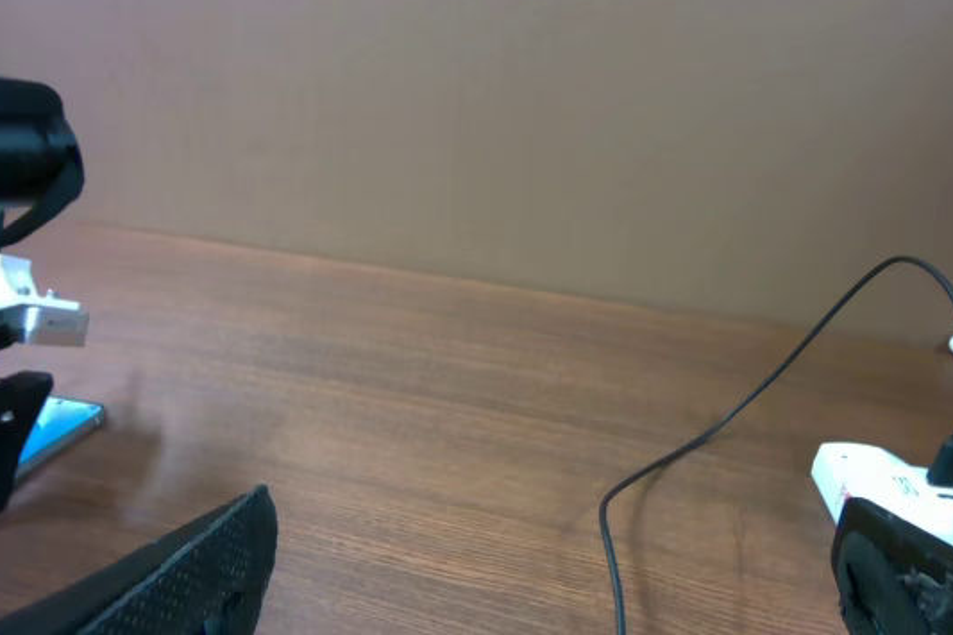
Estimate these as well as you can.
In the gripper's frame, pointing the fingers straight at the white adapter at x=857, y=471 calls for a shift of 18 centimetres to the right and 16 centimetres down.
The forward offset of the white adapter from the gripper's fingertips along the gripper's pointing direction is 20 centimetres.
